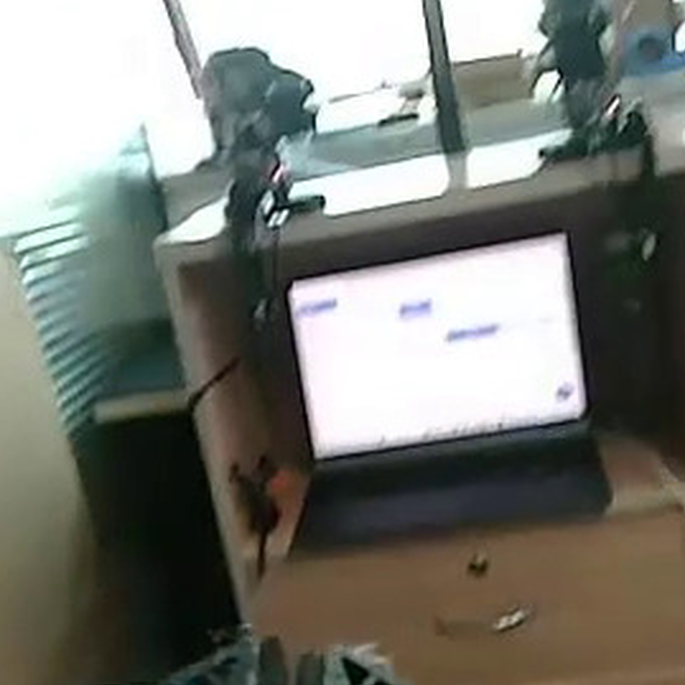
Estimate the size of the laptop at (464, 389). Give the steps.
True size ≈ 31.3 cm
Endpoints: (305, 412), (580, 373)
Size in the image = √((580 - 305)² + (412 - 373)²) = 278 px
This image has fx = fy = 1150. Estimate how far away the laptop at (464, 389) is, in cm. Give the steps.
Depth = focal length × true size / size in the image = 1150 × 31.3 / 278 = 129.5 cm
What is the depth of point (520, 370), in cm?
129.3
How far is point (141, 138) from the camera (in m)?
1.919
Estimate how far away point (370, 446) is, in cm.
134.0
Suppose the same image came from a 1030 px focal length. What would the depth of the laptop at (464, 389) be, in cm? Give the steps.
Depth = focal length × true size / size in the image = 1030 × 31.3 / 278 = 116.0 cm
